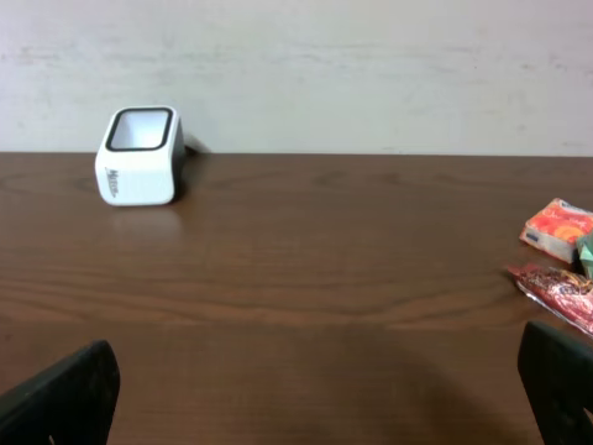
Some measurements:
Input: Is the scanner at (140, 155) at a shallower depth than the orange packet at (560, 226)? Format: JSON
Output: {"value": false}
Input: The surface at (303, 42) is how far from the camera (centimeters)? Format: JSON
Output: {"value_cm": 52.1}
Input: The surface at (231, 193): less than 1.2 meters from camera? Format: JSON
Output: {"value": true}
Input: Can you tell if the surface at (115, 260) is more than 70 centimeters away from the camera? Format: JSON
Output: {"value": false}
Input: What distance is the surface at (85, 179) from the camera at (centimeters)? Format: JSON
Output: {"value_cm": 55.1}
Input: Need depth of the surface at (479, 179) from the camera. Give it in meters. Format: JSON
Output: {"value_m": 0.531}
